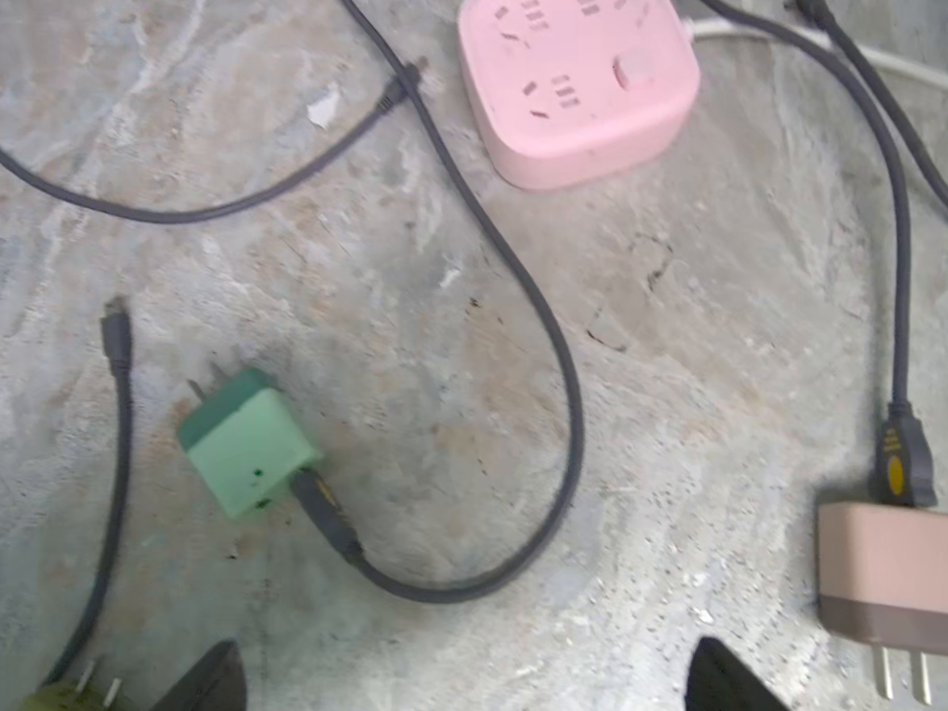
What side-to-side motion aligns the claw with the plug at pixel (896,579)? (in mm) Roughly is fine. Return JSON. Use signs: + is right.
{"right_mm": 150}
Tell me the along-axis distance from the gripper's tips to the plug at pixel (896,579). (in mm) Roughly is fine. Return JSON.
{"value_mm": 72}
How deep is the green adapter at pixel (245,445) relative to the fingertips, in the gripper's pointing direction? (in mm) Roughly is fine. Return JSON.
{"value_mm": 112}
